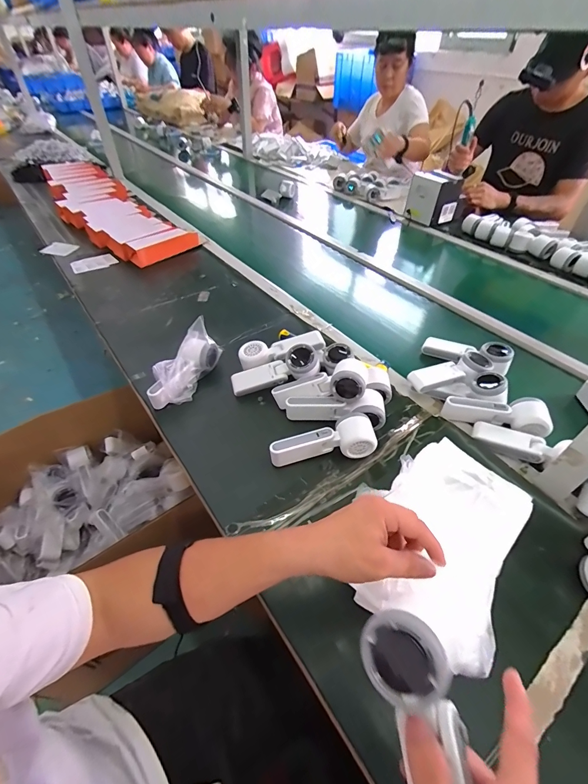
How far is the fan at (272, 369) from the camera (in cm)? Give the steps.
Opposite edges: (231, 382), (318, 356)
Physical span ~ 17.0 cm
Span in the image = sqrt((318 - 231)**2 + (382 - 356)**2) = 91 px
Focal length ~ 350 px
Depth = focal length * physical span / span in the image = 350 * 17.0 / 91 = 65.4 cm
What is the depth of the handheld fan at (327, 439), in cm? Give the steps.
Opposite edges: (273, 465), (374, 431)
Physical span ~ 17.2 cm
Span in the image = sqrt((374 - 273)**2 + (465 - 431)**2) = 107 px
Depth = focal length * physical span / span in the image = 350 * 17.2 / 107 = 56.3 cm
